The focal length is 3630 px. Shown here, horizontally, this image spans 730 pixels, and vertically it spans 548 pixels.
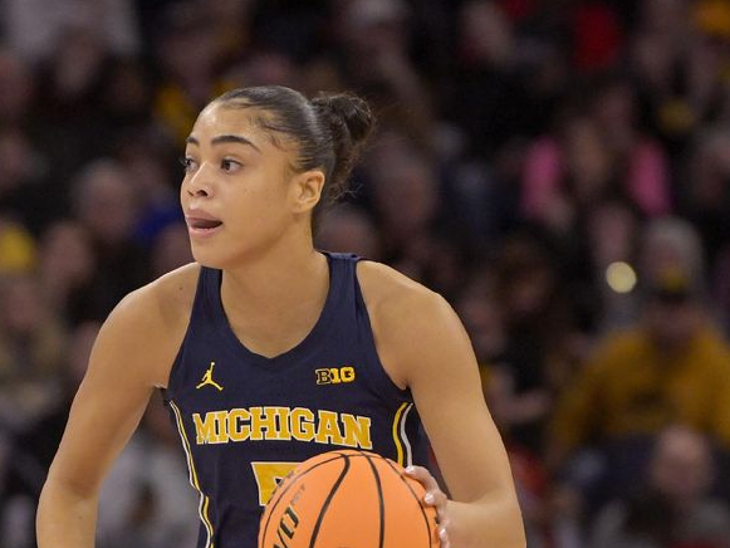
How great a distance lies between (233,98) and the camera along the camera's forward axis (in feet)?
26.9

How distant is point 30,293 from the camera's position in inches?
660

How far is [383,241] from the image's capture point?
61.2 feet

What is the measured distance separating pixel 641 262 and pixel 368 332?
11273 millimetres

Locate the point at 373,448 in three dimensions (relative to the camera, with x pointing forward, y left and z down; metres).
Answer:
(8.15, -0.02, 0.39)

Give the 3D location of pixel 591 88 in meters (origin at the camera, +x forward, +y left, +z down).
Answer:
(21.73, -1.35, -1.11)

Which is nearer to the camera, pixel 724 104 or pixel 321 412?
pixel 321 412

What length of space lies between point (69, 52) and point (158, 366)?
12.2 m

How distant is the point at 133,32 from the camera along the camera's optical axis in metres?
22.3

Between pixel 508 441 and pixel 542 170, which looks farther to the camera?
pixel 542 170

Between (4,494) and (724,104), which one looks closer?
(4,494)

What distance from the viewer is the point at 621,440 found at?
16.9 m

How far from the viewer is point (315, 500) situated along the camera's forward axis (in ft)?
23.6

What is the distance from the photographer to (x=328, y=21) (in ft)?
74.3

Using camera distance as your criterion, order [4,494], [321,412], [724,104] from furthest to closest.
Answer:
[724,104] > [4,494] > [321,412]

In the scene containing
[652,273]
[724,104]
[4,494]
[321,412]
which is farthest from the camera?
[724,104]

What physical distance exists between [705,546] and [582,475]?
148cm

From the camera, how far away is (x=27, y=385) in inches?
659

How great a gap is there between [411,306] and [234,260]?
1.35 feet

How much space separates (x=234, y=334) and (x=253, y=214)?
1.25 ft

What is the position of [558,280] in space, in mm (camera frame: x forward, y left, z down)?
(18481, -985, 35)

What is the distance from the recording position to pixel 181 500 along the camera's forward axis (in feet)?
51.7

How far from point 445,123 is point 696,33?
7.20 ft
